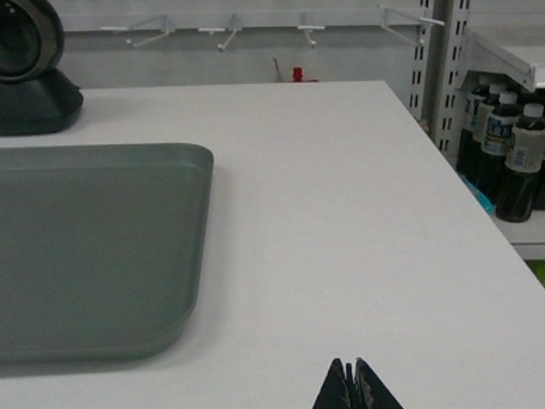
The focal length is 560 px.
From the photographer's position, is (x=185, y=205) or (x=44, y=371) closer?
(x=44, y=371)

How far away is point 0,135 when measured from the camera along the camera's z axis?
57.5 centimetres

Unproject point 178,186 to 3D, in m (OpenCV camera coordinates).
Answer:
(-0.074, -0.013, 0.450)

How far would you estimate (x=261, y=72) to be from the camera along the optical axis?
46.93 inches

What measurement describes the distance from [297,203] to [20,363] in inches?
8.94

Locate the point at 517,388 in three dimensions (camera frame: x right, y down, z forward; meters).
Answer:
(0.117, 0.088, 0.256)

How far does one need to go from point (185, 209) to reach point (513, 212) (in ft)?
2.58

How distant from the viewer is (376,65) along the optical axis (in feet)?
3.89

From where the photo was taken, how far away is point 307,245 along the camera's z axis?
0.38 meters

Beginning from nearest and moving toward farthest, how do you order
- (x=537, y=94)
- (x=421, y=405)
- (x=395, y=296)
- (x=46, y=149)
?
(x=421, y=405)
(x=395, y=296)
(x=46, y=149)
(x=537, y=94)

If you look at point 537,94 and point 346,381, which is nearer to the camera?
point 346,381

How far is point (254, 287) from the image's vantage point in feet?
1.10

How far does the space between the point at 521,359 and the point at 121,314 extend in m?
0.21

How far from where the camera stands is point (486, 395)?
0.832 feet

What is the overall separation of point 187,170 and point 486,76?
2.899ft

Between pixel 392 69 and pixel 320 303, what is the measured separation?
0.96 metres

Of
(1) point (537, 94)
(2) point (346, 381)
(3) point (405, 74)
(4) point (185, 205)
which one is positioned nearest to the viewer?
(2) point (346, 381)

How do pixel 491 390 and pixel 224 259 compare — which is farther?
pixel 224 259

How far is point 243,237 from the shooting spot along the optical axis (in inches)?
15.25

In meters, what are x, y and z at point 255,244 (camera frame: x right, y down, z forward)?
(-0.011, 0.027, 0.380)

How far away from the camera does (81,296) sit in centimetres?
32.7

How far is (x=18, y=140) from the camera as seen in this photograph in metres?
0.56

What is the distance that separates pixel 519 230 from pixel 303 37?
565mm
